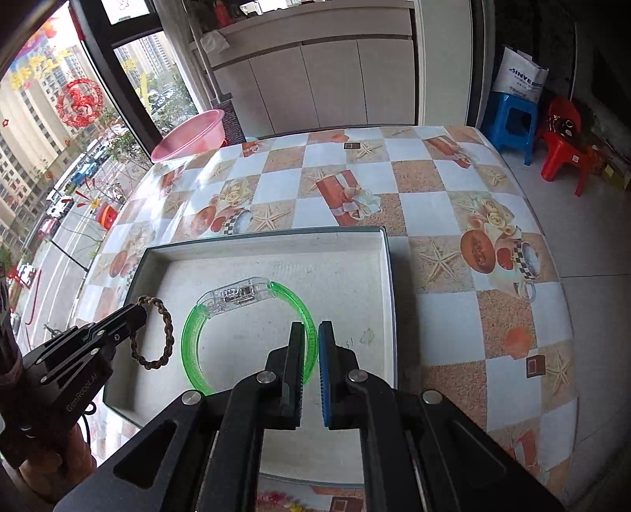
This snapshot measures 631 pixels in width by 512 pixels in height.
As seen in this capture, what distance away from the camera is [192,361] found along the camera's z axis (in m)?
0.125

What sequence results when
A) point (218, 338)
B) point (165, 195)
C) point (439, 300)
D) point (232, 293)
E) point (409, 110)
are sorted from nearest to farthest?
1. point (232, 293)
2. point (439, 300)
3. point (218, 338)
4. point (165, 195)
5. point (409, 110)

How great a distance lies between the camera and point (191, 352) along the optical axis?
5.03 inches

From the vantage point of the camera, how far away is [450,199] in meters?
0.245

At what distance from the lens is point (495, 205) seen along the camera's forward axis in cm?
22.5

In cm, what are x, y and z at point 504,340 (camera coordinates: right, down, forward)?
(17.6, 6.4, 15.8)

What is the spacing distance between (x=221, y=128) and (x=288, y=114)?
1.767 ft

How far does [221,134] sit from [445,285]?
1036 mm

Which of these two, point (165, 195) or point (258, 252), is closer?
point (258, 252)

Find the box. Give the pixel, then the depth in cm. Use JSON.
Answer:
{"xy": [389, 275], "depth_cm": 18.5}

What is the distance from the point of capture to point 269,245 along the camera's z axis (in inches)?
9.62

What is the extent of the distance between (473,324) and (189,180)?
0.474 meters

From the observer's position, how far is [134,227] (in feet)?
1.147

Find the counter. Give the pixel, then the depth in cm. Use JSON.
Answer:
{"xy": [434, 188], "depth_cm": 25.9}

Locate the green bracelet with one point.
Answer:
(189, 355)

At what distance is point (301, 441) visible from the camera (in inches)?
6.20

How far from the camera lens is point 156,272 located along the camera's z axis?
0.278m

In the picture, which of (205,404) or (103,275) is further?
(103,275)

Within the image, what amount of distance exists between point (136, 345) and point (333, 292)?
184 mm

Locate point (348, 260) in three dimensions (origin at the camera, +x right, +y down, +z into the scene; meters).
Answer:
(0.038, -0.008, 0.233)
